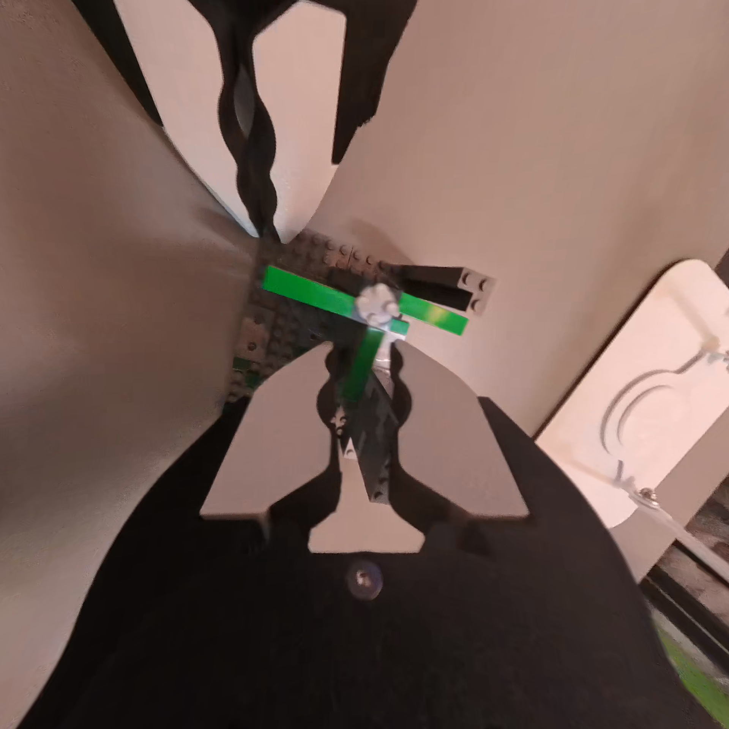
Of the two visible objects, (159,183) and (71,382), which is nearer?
(159,183)

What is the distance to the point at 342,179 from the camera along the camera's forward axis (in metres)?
0.167

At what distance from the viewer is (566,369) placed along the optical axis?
24.0 cm

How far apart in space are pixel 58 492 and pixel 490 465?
256mm

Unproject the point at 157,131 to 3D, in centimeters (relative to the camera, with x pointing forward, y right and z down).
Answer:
(14.4, -9.8, -11.0)

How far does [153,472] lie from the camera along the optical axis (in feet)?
0.652

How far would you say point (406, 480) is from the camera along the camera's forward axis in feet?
0.230

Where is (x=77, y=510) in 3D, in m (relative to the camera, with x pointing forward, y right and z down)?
(0.197, -0.184, 0.094)

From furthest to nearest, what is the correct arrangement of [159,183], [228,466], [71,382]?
1. [71,382]
2. [159,183]
3. [228,466]

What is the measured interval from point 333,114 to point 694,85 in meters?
0.244

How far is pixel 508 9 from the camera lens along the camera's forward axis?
0.156 meters

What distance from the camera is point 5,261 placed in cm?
14.8

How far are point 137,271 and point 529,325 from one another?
247 millimetres

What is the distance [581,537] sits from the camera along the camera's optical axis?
0.194 feet

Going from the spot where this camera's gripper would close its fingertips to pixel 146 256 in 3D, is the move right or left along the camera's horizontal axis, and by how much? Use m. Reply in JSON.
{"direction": "left", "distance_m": 0.114}

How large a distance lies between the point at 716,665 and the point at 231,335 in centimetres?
154.2

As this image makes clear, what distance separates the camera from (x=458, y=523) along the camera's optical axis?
0.205 feet

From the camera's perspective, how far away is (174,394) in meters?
0.185

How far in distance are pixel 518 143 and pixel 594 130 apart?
0.165 ft

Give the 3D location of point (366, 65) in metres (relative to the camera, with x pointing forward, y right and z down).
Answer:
(0.093, 0.001, -0.091)

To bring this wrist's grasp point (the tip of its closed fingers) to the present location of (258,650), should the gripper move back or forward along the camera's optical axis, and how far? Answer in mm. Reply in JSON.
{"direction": "back", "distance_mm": 102}

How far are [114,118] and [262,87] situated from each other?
3.68 inches

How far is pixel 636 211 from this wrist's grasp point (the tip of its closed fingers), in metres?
0.217

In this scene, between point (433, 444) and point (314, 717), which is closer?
point (314, 717)

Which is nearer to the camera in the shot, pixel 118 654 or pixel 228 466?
pixel 118 654

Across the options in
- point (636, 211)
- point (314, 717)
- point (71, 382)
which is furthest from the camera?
point (636, 211)

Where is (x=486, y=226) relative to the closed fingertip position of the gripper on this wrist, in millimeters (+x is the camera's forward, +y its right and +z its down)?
(47, 76, -77)
